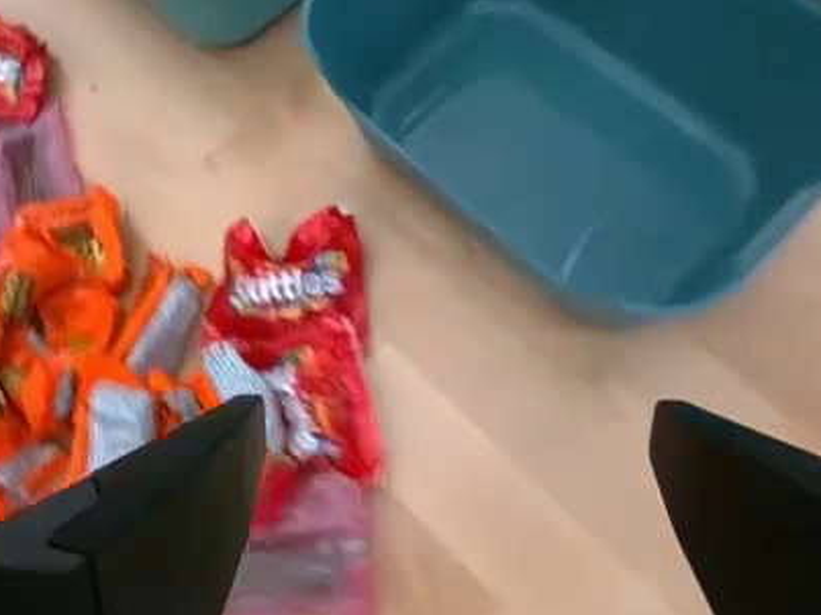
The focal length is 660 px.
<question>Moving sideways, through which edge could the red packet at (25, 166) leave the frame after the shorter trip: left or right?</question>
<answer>left</answer>
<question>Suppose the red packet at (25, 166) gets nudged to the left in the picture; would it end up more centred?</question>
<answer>no</answer>
